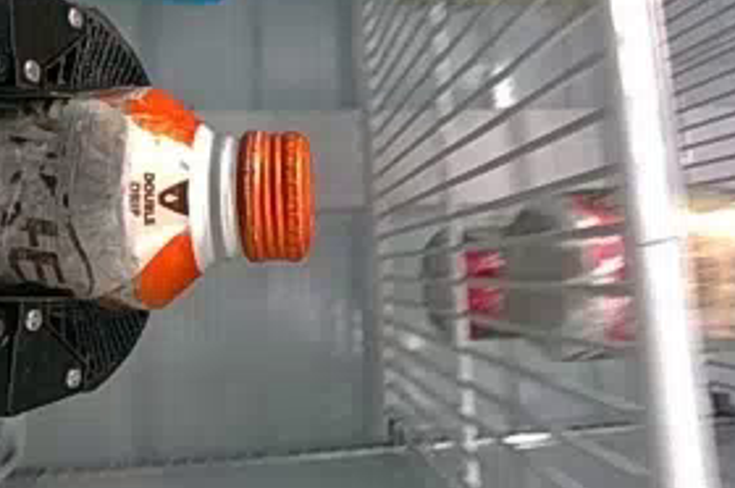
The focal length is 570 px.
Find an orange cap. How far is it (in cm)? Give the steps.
Pixel: (276, 156)
Opposite edges: (237, 196), (311, 196)
Size in pixels = 311 − 237 = 74 px
True size ≈ 2.0 cm
Distance = focal length × true size ÷ size in pixels = 570 × 2.0 ÷ 74 = 15.4 cm
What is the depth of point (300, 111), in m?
0.485
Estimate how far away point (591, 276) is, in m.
0.198
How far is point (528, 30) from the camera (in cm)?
53.2
